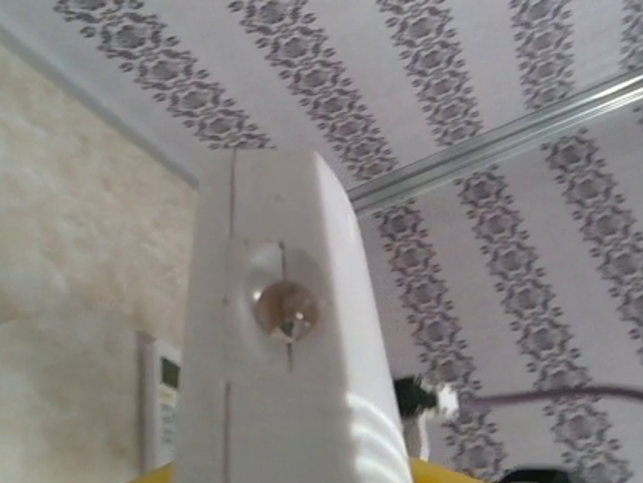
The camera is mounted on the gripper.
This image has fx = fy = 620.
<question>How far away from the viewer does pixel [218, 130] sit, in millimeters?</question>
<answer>Somewhere near 776 mm.</answer>
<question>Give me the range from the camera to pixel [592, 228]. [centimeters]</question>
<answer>Looks like 84.7 cm.</answer>
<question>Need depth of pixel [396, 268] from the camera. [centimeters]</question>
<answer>The camera is 93.8 cm from pixel [396, 268].</answer>
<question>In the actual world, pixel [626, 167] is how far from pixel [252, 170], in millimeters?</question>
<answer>Close to 908 mm.</answer>
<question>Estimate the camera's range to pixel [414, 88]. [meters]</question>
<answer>Depth: 0.800 m.</answer>
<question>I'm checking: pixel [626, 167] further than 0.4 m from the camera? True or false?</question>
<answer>true</answer>
